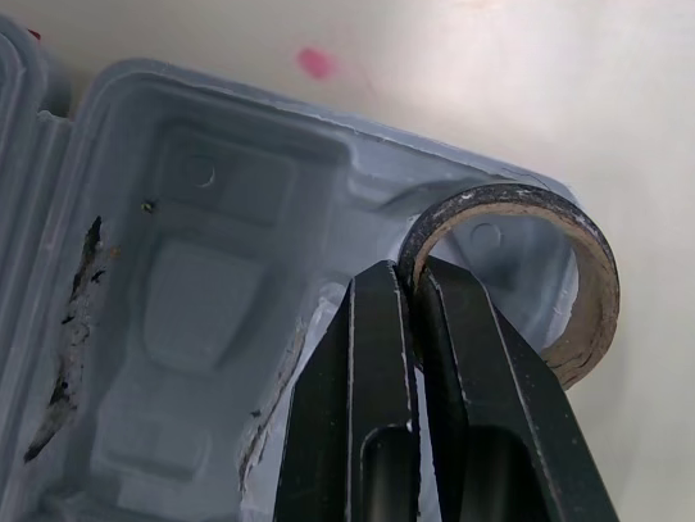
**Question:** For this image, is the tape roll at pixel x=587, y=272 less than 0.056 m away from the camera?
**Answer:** nope

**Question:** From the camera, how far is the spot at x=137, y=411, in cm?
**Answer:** It's 13.1 cm away.

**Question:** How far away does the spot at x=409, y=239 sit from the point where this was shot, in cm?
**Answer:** 10.1 cm.

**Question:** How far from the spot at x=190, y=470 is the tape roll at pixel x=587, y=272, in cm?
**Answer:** 10.8 cm

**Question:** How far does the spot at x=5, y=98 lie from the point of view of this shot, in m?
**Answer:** It's about 0.106 m away.

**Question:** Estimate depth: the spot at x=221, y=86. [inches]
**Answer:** The depth is 4.4 in.

